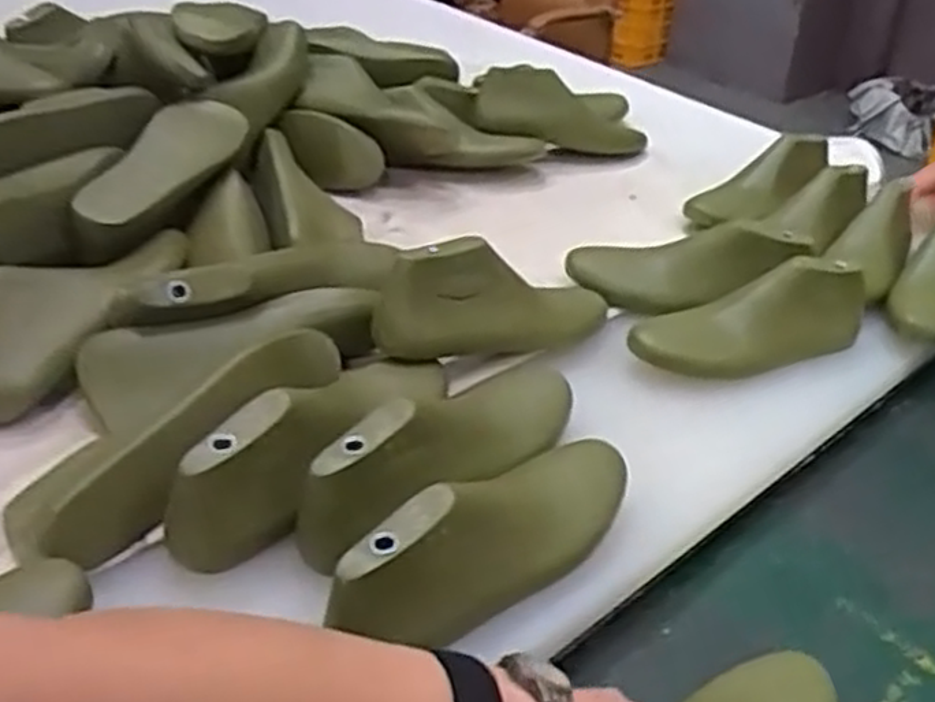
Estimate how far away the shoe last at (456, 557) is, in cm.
61.2
